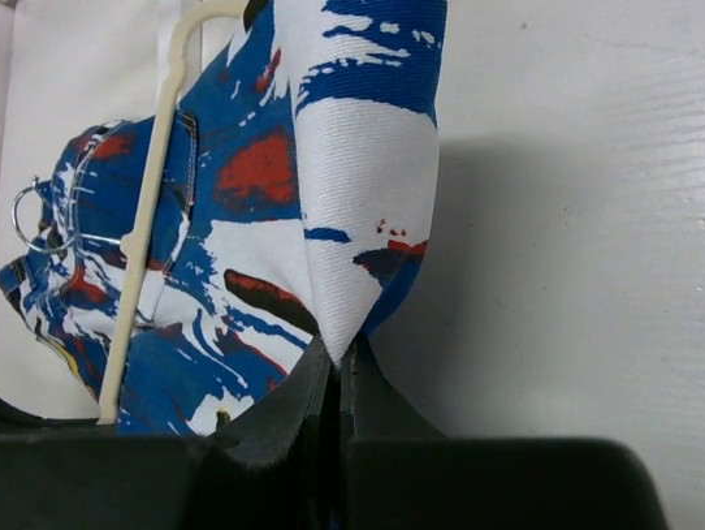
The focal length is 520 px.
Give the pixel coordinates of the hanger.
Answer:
(143, 218)

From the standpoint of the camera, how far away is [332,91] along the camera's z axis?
0.405 ft

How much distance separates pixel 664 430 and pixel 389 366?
11.9 centimetres

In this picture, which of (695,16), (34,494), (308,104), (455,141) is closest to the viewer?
(34,494)

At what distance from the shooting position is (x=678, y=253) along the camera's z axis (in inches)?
6.79

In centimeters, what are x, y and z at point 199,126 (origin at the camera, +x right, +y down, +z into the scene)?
(-7.6, -6.9, 25.9)

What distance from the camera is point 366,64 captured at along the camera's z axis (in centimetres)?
12.3

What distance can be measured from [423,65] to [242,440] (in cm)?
9.7

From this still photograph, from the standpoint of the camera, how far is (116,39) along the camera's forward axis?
1.671 ft

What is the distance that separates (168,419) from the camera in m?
0.280

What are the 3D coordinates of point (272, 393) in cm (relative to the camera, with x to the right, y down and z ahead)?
(-1.5, 2.4, 9.6)

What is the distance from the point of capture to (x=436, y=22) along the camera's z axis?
12.8 centimetres

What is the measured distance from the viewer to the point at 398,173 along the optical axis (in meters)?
0.126

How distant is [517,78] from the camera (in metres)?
0.219

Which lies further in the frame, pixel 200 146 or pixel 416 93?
pixel 200 146

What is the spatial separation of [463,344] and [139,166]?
8.80 inches

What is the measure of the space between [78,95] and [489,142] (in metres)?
0.514

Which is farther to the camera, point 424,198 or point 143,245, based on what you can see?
point 143,245
